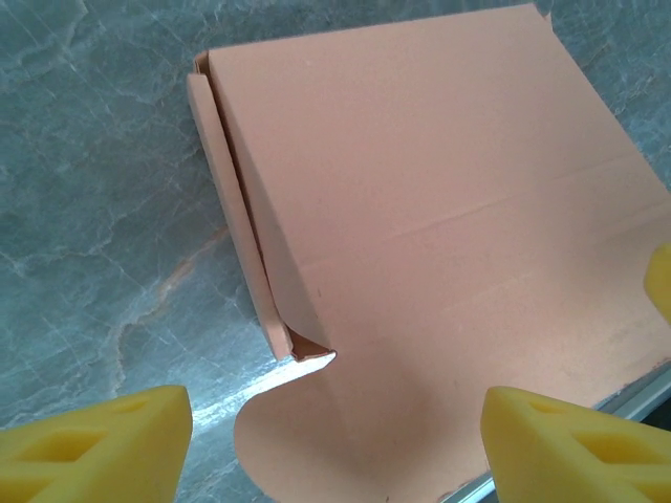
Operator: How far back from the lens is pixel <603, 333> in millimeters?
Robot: About 123 mm.
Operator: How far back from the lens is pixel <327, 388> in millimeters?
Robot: About 101 mm.
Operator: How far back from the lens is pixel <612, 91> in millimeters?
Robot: About 253 mm.
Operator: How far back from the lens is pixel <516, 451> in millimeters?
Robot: About 78 mm.
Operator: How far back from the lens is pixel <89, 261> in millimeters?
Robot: About 158 mm.
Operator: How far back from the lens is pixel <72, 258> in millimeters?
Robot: About 156 mm.
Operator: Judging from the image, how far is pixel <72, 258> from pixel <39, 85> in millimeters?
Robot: About 63 mm.
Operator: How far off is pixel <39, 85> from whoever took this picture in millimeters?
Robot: About 147 mm.
